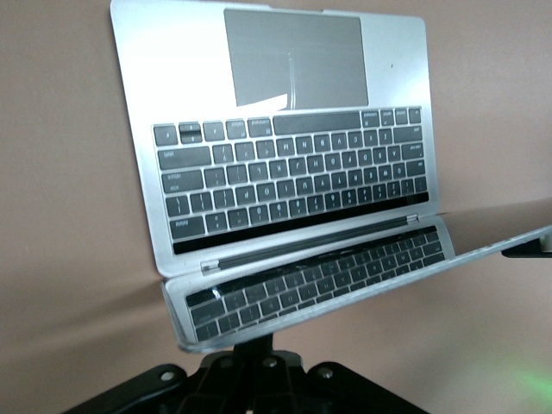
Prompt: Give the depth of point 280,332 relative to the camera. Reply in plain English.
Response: The z-distance from the camera to point 280,332 is 31.8 cm.

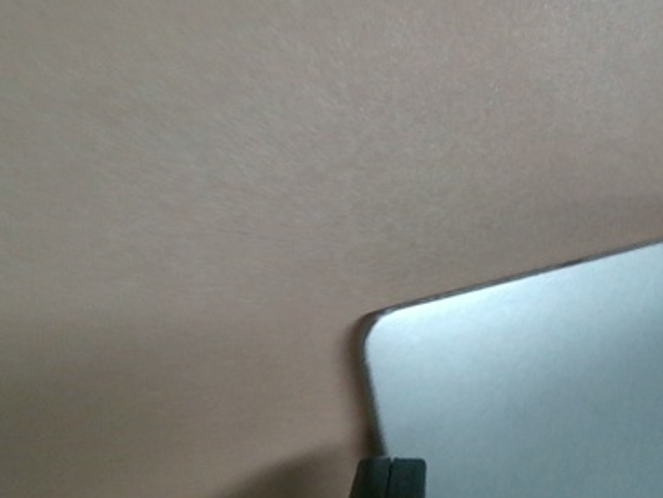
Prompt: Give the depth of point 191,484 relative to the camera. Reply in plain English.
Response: The z-distance from the camera to point 191,484 is 17.9 cm.

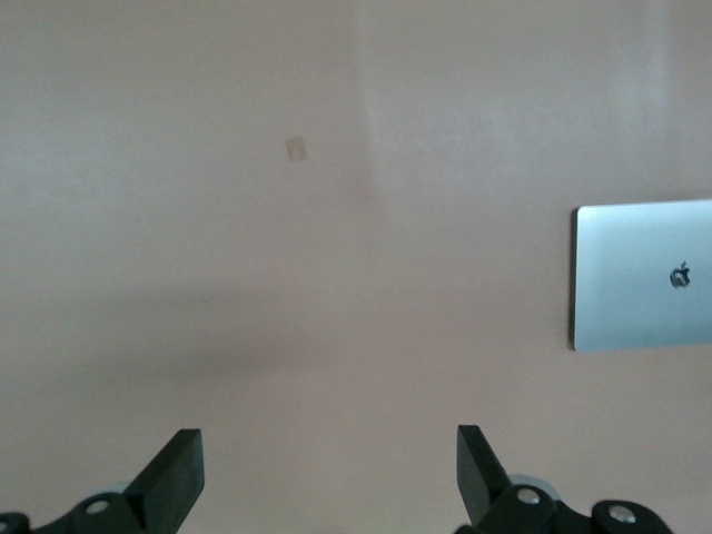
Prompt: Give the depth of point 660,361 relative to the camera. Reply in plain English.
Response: The z-distance from the camera to point 660,361 is 64.2 cm.

